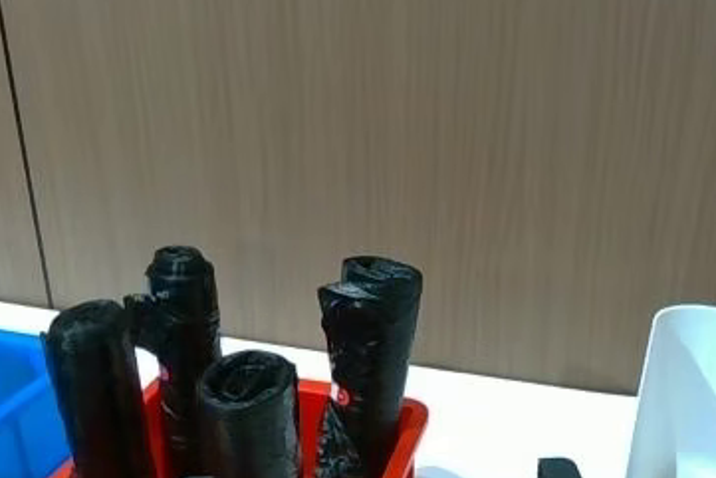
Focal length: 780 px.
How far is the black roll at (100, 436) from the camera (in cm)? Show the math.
Real span ≈ 3.6 cm
Edge pixels: (71, 441), (146, 430)
Span in pixels = √((146 − 71)² + (441 − 430)²) = 76 px
Depth = focal length × real span / span in pixels = 780 × 3.6 / 76 = 36.9 cm
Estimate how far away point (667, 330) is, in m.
0.492
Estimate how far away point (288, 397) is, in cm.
32.3
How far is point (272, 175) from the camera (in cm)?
64.4
